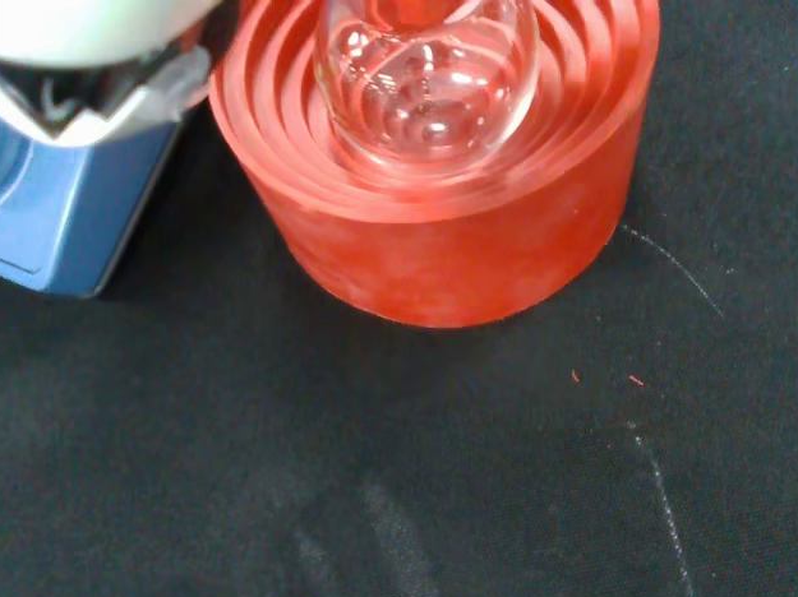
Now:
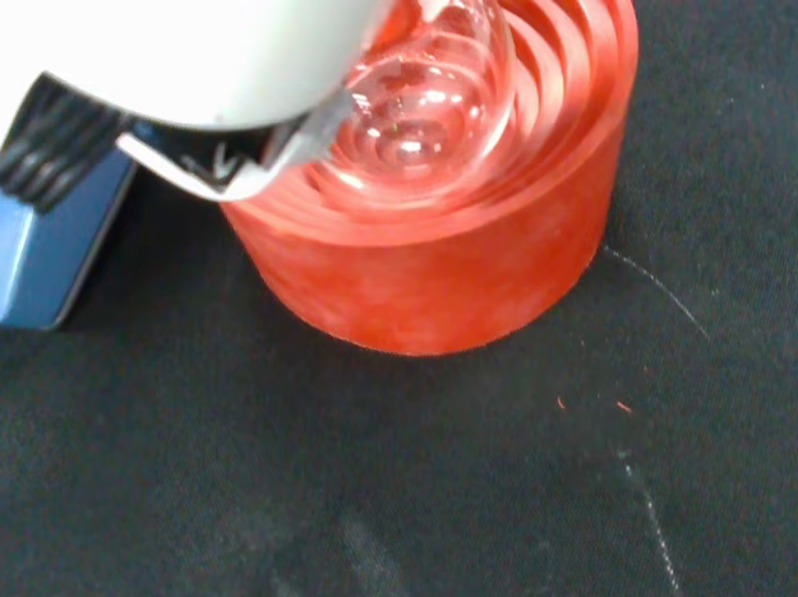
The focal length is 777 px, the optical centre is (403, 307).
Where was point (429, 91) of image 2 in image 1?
[455, 73]
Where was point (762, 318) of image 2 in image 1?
[775, 297]
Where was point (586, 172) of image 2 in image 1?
[604, 153]
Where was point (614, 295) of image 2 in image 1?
[631, 272]
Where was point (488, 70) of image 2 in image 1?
[514, 53]
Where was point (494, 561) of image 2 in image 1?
[507, 524]
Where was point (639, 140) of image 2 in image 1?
[660, 121]
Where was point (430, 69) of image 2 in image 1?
[457, 52]
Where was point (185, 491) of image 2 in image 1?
[216, 451]
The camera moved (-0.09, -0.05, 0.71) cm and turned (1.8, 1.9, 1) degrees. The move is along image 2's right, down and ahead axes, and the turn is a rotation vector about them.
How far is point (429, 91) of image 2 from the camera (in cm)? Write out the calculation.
In image 1: (455, 73)
Lens distortion: small
Corrected for the turn = (455, 73) rotated by (-1.8, -1.9, -1) degrees = (425, 99)
Disparity in y = 99 − 91 = 8 px, too small to triangulate
Depth ≈ 16.0 cm
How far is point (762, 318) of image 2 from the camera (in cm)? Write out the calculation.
In image 1: (775, 297)
Lens distortion: small
Corrected for the turn = (775, 297) rotated by (-1.8, -1.9, -1) degrees = (744, 315)
Disparity in x = 744 − 762 = -18 px
Pixels from centre = 744 − 403 = 341 px
Depth = (focal length × move right − pixels from centre × move ahead) ÷ disparity = (777 × (-0.09) − 341 × 0.71) ÷ (-18) = (-69.93 − 242.11) ÷ (-18) = -312.04 ÷ (-18) = 17.3 cm
